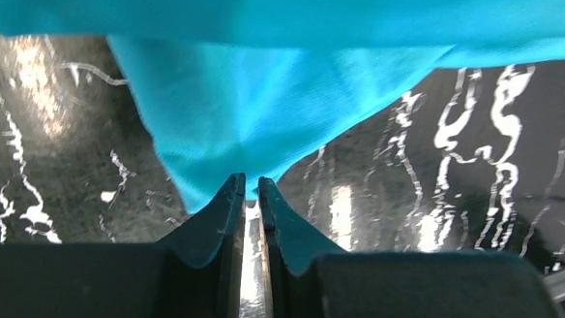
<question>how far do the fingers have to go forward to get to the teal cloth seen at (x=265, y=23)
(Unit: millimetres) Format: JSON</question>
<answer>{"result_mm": 20}</answer>
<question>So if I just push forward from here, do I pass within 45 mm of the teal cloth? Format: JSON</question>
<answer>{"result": false}</answer>
